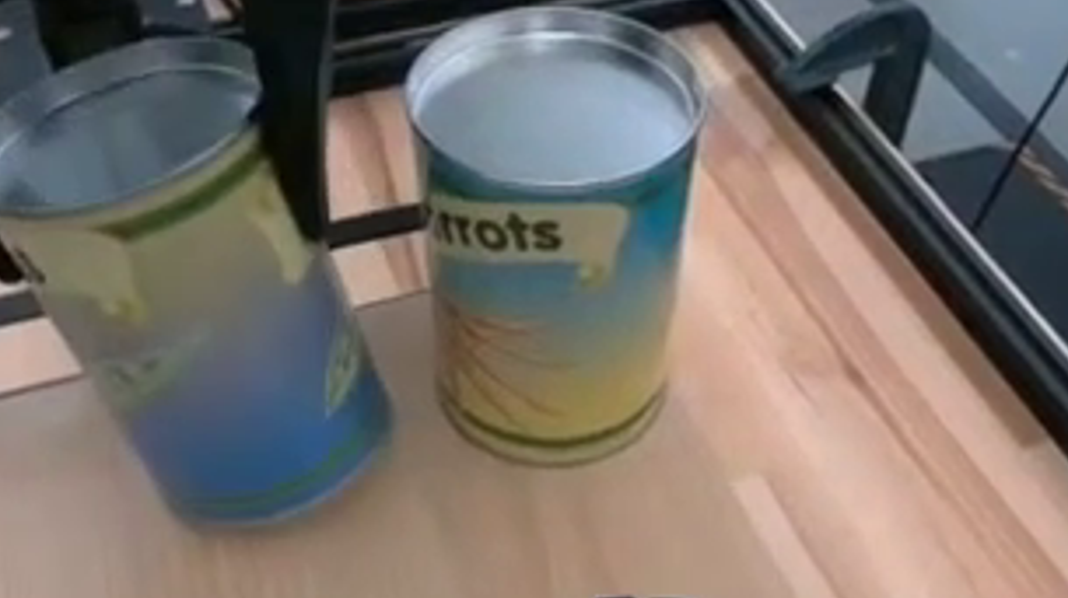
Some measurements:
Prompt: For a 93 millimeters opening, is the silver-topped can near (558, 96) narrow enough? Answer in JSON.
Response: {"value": true}

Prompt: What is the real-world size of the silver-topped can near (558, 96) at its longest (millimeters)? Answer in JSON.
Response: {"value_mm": 115}

